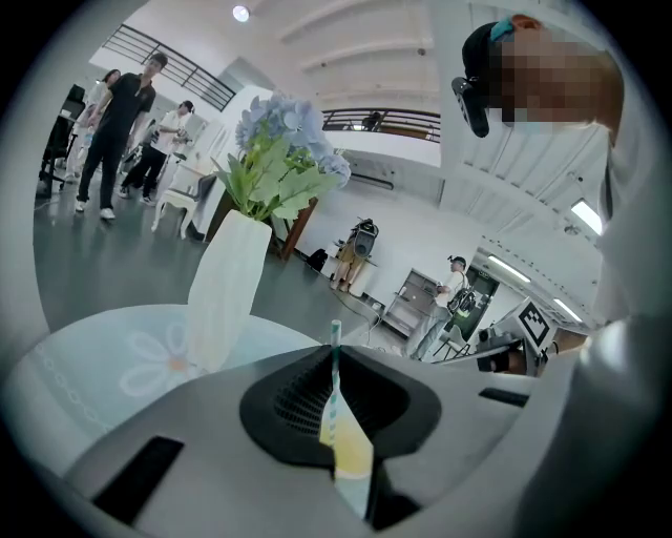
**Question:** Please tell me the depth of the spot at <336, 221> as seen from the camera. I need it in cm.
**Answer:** Its depth is about 345.1 cm.

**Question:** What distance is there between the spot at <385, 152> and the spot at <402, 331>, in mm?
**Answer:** Roughly 3016 mm in a straight line.

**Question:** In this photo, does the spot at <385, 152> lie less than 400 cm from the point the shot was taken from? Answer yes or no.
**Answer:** yes

